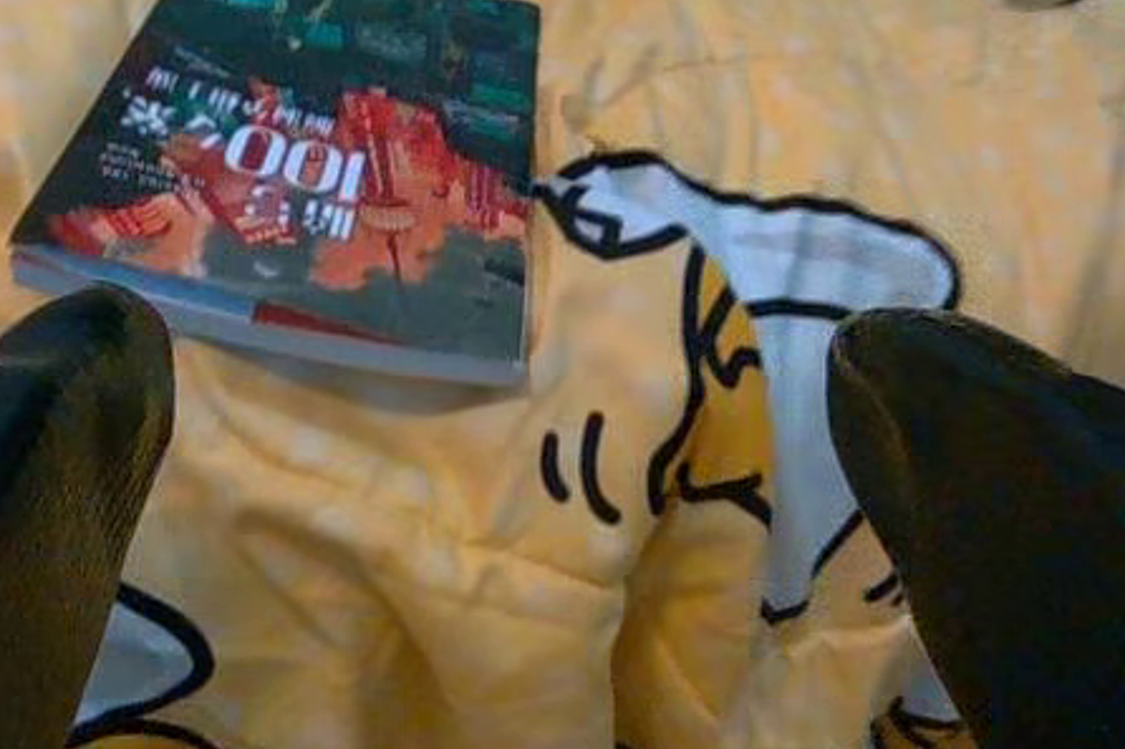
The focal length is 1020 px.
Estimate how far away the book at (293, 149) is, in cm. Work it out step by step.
Actual size ≈ 13.7 cm
Opposite edges: (103, 95), (527, 216)
Size in the image = sqrt((527 - 103)^2 + (216 - 95)^2) = 441 px
Depth = focal length * actual size / size in the image = 1020 * 13.7 / 441 = 31.7 cm
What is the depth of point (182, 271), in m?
0.274
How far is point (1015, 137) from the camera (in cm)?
40.5
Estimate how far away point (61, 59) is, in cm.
32.9
